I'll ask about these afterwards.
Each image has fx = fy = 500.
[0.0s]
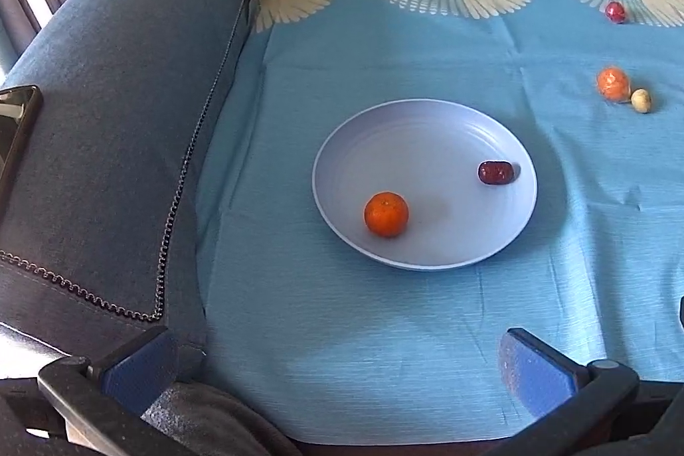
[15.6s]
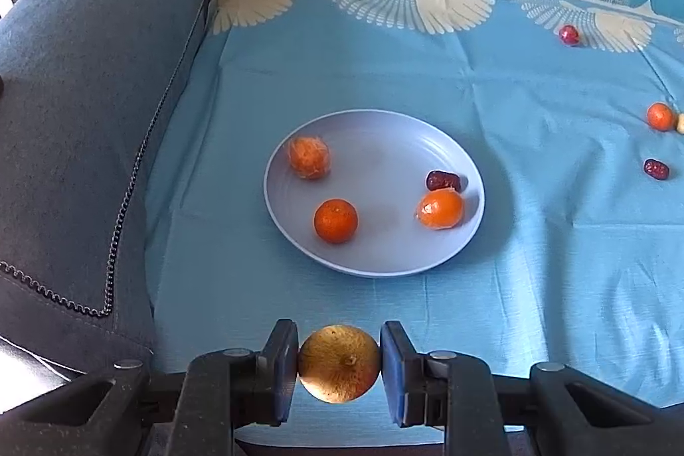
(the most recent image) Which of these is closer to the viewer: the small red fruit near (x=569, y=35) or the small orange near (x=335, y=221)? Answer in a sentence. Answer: Of the small red fruit near (x=569, y=35) and the small orange near (x=335, y=221), nearest the camera position is the small orange.
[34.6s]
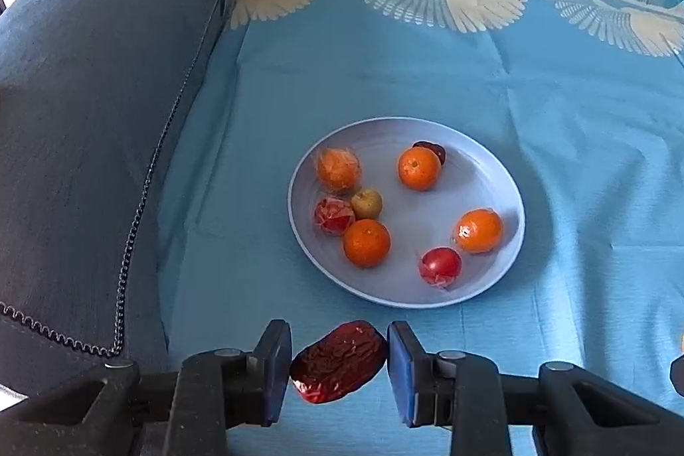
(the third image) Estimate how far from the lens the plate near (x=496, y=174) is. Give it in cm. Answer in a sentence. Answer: By my estimate, the plate near (x=496, y=174) is 43.3 centimeters from the camera.
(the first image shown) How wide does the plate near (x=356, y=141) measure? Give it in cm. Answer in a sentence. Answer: In reality, the plate near (x=356, y=141) is 20.0 centimeters wide.
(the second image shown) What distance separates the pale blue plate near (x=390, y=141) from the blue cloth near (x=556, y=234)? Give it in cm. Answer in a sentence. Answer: The direct distance between the pale blue plate near (x=390, y=141) and the blue cloth near (x=556, y=234) works out to 18.9 centimeters.
